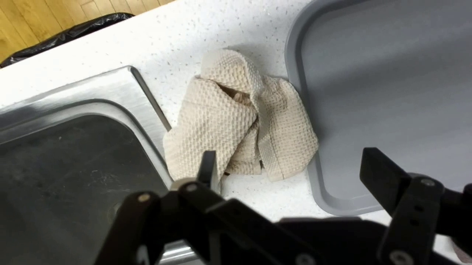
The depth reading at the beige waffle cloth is 26 centimetres.
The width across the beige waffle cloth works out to 14 centimetres.
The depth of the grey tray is 30 centimetres.
